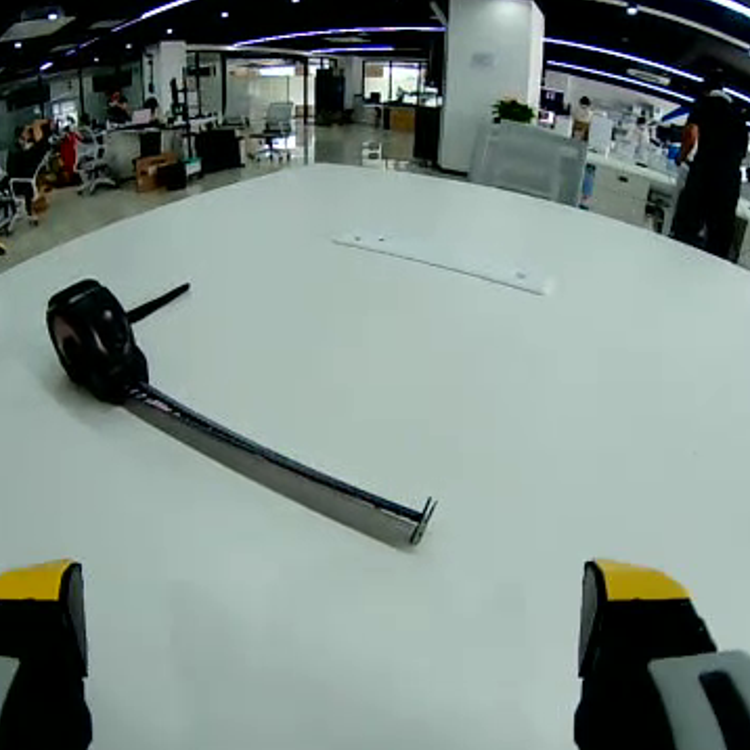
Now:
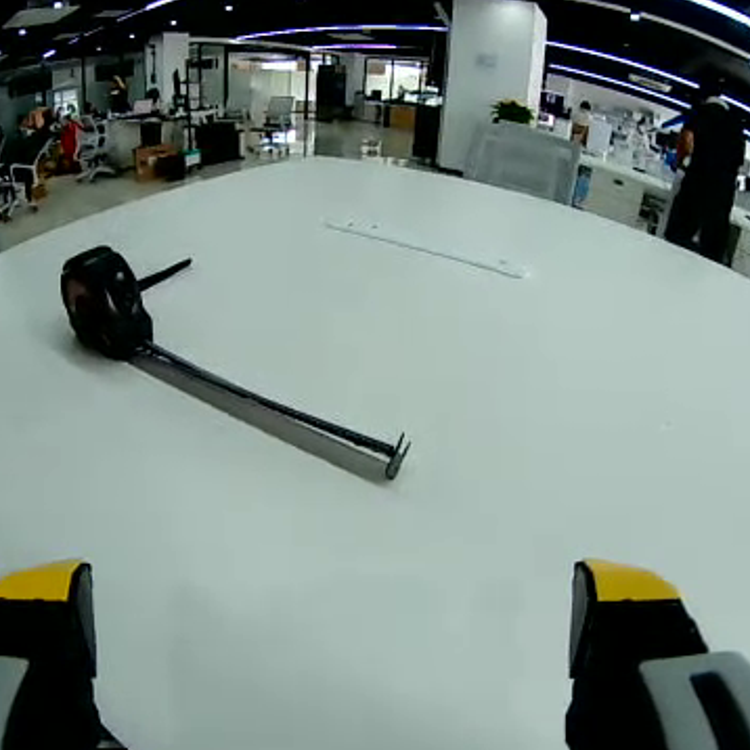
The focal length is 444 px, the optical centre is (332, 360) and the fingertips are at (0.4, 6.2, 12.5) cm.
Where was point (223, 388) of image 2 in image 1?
[221, 438]
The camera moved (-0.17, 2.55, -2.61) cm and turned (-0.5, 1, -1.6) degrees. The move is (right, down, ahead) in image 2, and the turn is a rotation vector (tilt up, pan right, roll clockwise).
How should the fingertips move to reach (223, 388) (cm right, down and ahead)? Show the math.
In image 1: (221, 438)
Lens distortion: small
With the camera's turn undone = (221, 438) rotated by (0.5, -1, 1.6) degrees = (211, 431)
Disparity in y = 431 - 388 = 43 px
Pixels from centre = 431 - 360 = 71 px
Depth = (focal length · move down - pixels from centre · move ahead) / disparity = (444 · 2.55 - 71 · (-2.61)) / 43 = (1132.2 - (-185.31)) / 43 = 1317.51 / 43 = 30.6 cm
Right of the camera ≈ -7.8 cm
Down from the camera ≈ 2.0 cm
From the fingertips = (right, down, depth) - fingertips = (-7.8, 2.0, 30.6) - (0.4, 6.2, 12.5) = (-8.2, -4.2, 18.1) cm
Would closing now pinch that exact spot? no
